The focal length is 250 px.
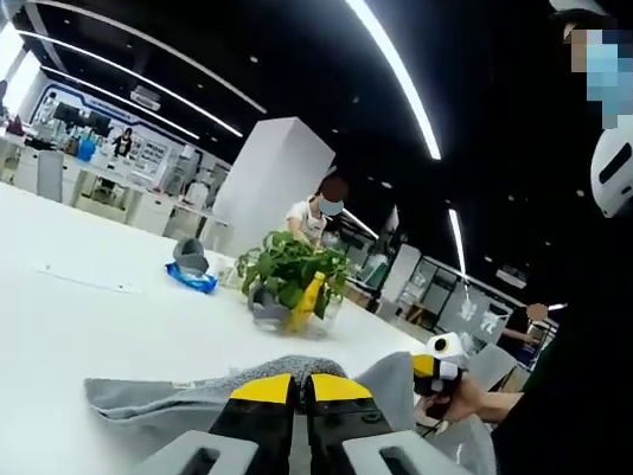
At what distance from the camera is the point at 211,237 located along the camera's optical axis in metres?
3.594

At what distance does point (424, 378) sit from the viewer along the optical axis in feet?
0.860

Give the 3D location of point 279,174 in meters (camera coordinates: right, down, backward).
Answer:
(-0.539, -0.922, -3.562)

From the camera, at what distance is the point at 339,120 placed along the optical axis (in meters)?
3.333

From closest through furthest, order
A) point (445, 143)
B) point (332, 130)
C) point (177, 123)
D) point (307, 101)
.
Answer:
point (445, 143), point (307, 101), point (332, 130), point (177, 123)

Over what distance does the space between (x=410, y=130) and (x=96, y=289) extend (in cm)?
328.9

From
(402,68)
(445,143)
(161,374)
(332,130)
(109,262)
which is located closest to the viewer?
(161,374)

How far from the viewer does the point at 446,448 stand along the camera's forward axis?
22.1 cm

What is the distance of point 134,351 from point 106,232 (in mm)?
631

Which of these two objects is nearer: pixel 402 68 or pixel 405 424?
pixel 405 424

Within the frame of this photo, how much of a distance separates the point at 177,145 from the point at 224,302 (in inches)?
240.84

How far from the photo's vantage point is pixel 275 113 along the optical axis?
3852mm

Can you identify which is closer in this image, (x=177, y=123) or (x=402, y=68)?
(x=402, y=68)

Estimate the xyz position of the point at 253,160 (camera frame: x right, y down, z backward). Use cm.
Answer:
(-98.1, -121.9, -372.0)

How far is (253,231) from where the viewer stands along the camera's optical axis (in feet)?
11.423

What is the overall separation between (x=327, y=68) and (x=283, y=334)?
2831 mm

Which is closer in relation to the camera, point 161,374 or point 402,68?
point 161,374

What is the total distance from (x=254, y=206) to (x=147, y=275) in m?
2.898

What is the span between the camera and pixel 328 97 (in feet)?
9.674

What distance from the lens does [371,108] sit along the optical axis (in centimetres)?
279.7

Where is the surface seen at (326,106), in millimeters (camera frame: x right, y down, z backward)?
(148, -1830, -3140)

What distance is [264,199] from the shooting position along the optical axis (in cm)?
350.7

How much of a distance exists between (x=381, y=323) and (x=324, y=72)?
2721 mm
